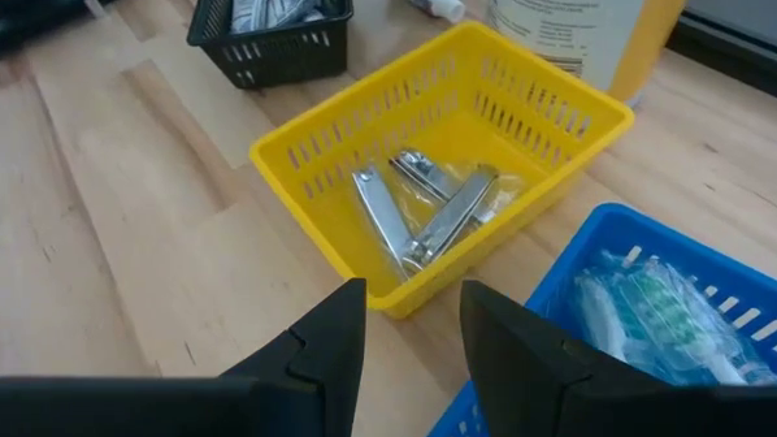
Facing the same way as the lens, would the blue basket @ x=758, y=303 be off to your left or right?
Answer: right
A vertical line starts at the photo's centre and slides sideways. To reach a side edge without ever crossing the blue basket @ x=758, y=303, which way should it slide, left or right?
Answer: left
